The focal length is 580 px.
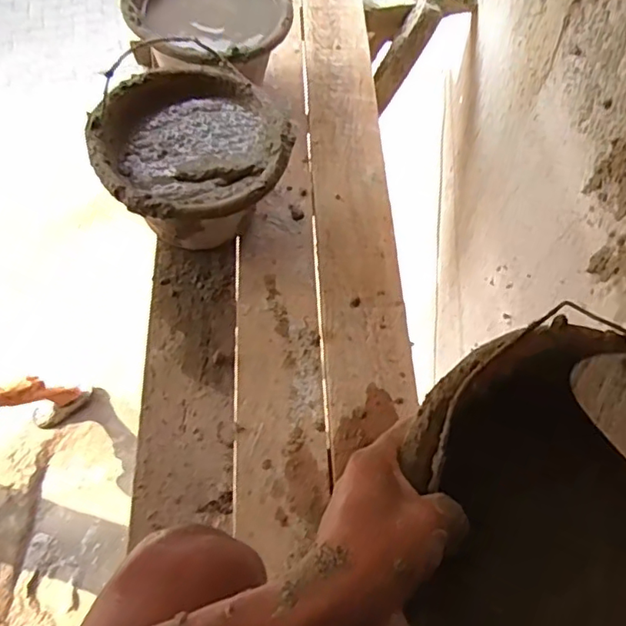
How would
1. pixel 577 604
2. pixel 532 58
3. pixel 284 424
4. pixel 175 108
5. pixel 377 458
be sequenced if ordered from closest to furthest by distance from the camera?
pixel 377 458 < pixel 577 604 < pixel 284 424 < pixel 175 108 < pixel 532 58

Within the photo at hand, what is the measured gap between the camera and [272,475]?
710 mm

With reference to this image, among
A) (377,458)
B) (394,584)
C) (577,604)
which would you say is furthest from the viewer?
(577,604)

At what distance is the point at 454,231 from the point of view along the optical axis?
5.103 feet

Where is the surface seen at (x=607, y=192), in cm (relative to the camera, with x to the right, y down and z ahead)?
(42.0, -17.1, 80.3)

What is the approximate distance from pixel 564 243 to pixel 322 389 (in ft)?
1.591

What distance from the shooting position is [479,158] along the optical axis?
1.309 m

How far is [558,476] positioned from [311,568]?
290 mm

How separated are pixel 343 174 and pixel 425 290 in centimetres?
74.6

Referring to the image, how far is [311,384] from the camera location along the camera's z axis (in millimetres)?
767

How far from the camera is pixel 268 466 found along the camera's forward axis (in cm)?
71.5

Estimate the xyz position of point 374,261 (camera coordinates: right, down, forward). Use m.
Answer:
(0.089, -0.074, 0.833)

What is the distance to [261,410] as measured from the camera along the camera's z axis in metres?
0.749

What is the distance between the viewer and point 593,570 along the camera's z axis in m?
0.440

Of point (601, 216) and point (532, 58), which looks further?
point (532, 58)

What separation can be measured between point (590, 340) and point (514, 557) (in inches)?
8.41

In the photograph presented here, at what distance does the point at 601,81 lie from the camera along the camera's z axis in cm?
80.3

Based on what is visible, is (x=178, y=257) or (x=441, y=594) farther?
(x=178, y=257)

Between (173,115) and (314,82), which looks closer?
(173,115)

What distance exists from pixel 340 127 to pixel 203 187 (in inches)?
12.27

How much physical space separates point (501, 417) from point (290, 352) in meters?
0.349

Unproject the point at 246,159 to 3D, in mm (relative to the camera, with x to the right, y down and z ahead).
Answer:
(-87, -205, 782)

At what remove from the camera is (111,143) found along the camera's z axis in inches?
29.97
